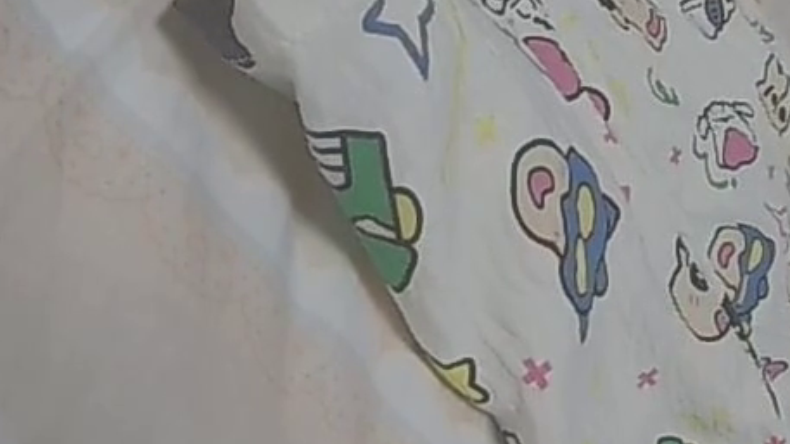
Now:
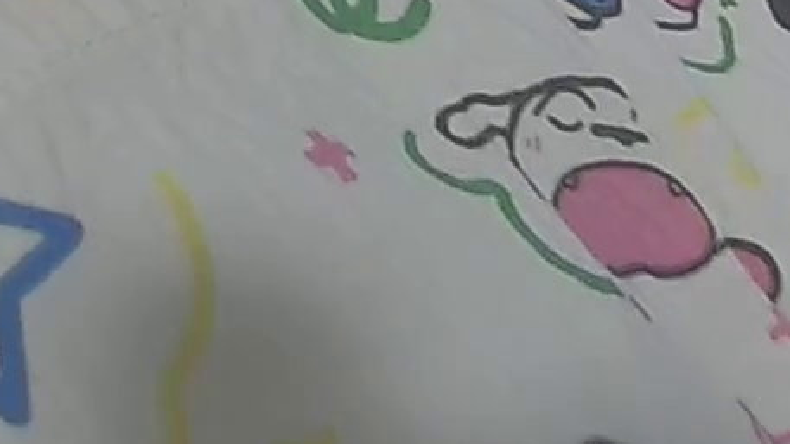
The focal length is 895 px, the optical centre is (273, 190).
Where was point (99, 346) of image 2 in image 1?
[437, 55]
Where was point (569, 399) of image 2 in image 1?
[559, 128]
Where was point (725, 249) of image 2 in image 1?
[581, 92]
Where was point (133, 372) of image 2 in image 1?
[445, 70]
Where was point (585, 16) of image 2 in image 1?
out of view
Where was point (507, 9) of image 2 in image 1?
out of view
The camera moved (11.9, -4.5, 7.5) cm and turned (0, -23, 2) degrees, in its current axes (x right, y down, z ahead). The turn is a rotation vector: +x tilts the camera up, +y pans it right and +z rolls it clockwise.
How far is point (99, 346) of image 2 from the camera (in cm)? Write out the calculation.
Same point in image 1: (437, 55)
Lens distortion: small
With the camera's turn undone = (437, 55) rotated by (0, 23, -2) degrees = (856, 17)
Parallax in x = 856 - 99 = 757 px
Pixels from centre = 856 - 273 = 583 px
Depth = (focal length · move right - pixels from centre · move ahead) / parallax = (895 · 11.9 - 583 · 7.5) / 757 = (10650.5 - 4372.5) / 757 = 6278 / 757 = 8.3 cm
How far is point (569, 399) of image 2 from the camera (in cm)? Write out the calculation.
Same point in image 1: (559, 128)
Lens distortion: too large to triangulate
Depth by eye ≈ 10.3 cm
